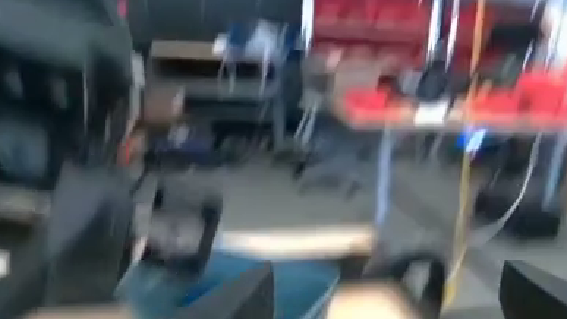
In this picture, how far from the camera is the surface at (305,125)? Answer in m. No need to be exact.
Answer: 3.72 m
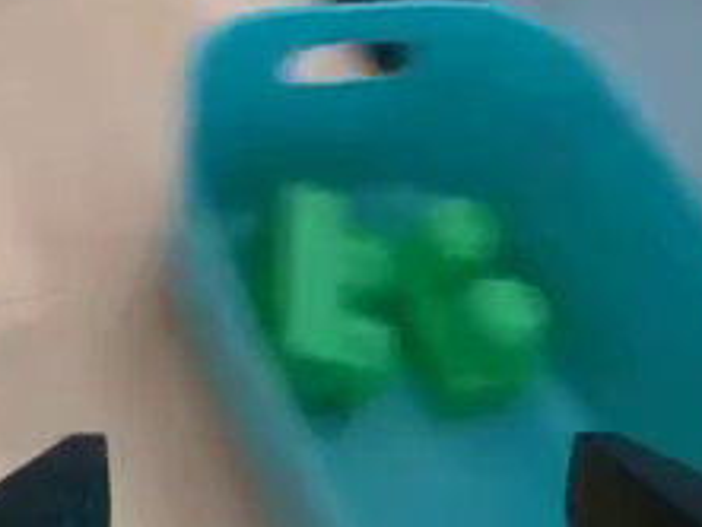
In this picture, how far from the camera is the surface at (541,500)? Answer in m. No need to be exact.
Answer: 0.32 m
